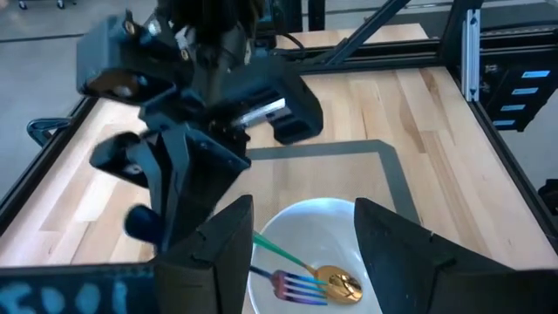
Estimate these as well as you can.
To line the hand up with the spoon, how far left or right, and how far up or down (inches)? Right: 2.2 in; down: 6.9 in.
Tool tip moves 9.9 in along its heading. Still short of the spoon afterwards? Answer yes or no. No.
